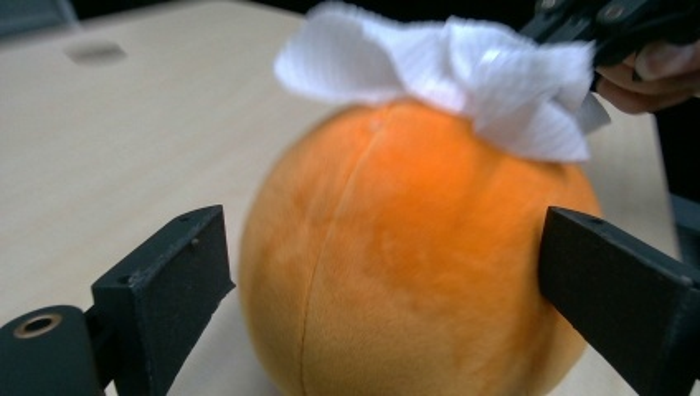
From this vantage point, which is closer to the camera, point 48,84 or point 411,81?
point 411,81

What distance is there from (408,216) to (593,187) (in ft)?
0.75

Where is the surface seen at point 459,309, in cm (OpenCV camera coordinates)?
(2.7, 2.7, 8.6)

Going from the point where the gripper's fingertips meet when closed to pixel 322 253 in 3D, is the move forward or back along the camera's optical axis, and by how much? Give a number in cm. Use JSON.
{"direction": "back", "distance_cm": 2.4}

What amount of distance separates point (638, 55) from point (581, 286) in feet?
0.38

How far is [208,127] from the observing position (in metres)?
0.27

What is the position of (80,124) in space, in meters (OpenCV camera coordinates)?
(-0.202, -0.055, 0.266)

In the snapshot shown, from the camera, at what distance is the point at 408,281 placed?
0.282ft

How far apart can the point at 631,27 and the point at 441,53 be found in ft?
0.24

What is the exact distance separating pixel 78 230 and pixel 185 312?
164mm

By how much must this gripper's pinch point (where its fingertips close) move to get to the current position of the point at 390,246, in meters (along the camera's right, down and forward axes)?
(0.000, 0.005, -0.026)

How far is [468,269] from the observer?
0.09 metres

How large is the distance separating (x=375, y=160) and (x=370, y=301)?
35mm

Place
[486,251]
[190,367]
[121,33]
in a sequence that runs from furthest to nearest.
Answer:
1. [121,33]
2. [190,367]
3. [486,251]

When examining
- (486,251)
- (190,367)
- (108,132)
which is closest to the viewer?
(486,251)

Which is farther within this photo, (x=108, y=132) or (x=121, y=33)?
(x=121, y=33)

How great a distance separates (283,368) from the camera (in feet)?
0.30

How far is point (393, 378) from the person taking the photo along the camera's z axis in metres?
0.09

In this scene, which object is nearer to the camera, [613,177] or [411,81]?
[411,81]

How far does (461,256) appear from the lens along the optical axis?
8.8 cm

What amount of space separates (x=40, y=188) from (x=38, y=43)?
0.860 ft

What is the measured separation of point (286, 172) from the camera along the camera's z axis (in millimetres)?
94

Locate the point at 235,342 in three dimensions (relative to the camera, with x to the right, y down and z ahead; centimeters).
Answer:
(-4.8, 6.2, 15.2)

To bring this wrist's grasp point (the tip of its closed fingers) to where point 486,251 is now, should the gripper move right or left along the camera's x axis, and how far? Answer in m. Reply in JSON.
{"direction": "right", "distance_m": 0.024}

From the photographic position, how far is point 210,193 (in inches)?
8.63

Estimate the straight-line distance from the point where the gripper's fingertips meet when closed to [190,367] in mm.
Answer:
101

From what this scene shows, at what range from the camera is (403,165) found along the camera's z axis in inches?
3.58
